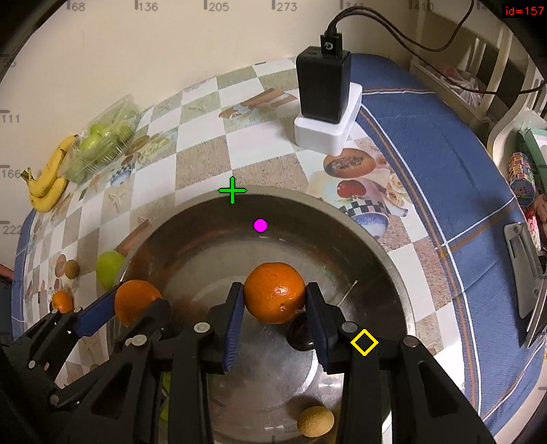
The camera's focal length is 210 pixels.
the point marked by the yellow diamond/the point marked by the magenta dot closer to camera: point marked by the yellow diamond
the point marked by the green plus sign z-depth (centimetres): 15
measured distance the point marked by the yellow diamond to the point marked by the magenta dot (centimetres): 12
